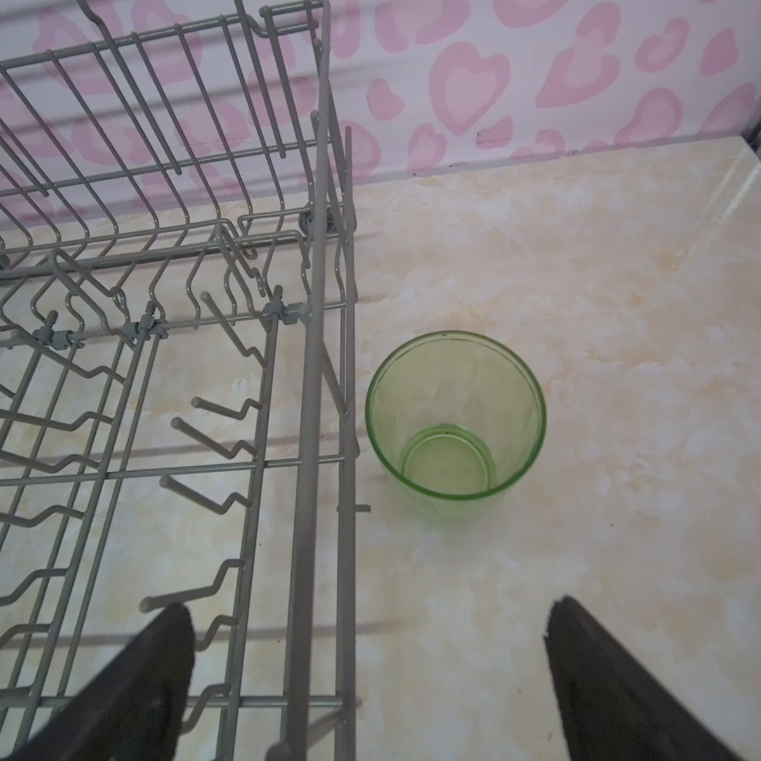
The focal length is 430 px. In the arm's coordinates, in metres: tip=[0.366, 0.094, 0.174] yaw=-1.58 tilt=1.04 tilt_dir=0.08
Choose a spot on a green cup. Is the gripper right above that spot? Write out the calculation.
Green cup: at (439, 461)
Going straight down, the gripper lands at: (404, 654)
Offset right in the picture ≈ 0.029 m
Offset up in the picture ≈ 0.102 m
Picture right, in the arm's axes = (cos(yaw), sin(yaw)) = (cos(-1.58), sin(-1.58)) = (-0.009, -1.000)
Picture up, in the arm's axes = (-sin(yaw), cos(yaw)) = (1.000, -0.009)
Move = offset right × picture right + offset up × picture up = 0.029 × (-0.009, -1.000) + 0.102 × (1.000, -0.009) = (0.102, -0.030) m
Goal = tip + move = (0.366, 0.094) + (0.102, -0.030) = (0.468, 0.064) m
Distance to move = √(0.102² + (-0.030)²) = 0.106 m
Lined up (within 0.02 m)? 0.106 ≥ 0.02, so no
